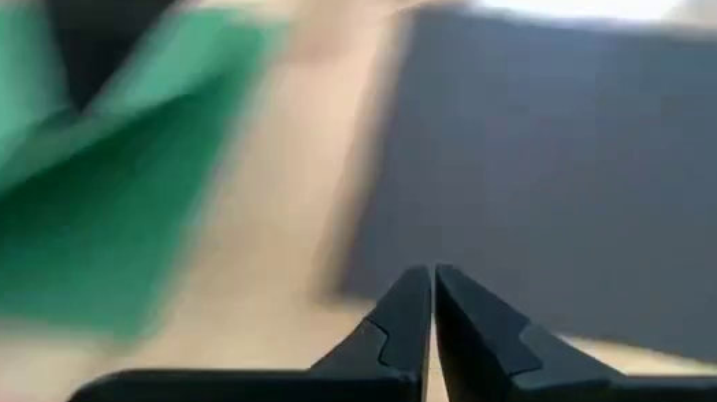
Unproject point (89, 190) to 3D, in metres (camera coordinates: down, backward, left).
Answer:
(-0.005, -0.238, 0.141)

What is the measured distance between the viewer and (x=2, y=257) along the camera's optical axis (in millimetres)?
216

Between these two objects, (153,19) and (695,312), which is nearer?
(153,19)

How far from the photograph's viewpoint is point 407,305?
8.1cm

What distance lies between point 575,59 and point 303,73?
0.18 m

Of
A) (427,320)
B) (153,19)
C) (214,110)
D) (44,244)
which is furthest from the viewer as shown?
(214,110)

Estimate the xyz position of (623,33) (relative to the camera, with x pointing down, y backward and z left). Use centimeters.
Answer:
(-11.9, -30.6, -18.8)

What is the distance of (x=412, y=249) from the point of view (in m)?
0.21

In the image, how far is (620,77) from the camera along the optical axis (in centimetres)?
27.9

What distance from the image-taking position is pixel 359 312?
0.19 m

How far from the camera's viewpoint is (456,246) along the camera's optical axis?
211 millimetres

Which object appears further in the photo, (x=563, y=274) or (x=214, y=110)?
(x=214, y=110)

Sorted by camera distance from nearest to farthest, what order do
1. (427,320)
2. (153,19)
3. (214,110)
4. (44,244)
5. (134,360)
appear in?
(427,320) < (153,19) < (134,360) < (44,244) < (214,110)

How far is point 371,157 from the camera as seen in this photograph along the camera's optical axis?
245mm

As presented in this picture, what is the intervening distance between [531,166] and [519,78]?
0.242 ft

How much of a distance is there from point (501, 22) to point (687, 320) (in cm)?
22.8

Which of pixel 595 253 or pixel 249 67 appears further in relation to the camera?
pixel 249 67

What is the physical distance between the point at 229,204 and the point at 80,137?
4.17 inches

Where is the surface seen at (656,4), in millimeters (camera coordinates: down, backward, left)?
(-149, -325, -225)

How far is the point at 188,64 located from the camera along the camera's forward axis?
0.30 metres

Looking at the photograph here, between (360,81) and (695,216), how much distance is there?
0.661 feet

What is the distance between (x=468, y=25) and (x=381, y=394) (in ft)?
1.06

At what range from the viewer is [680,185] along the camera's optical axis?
0.744ft
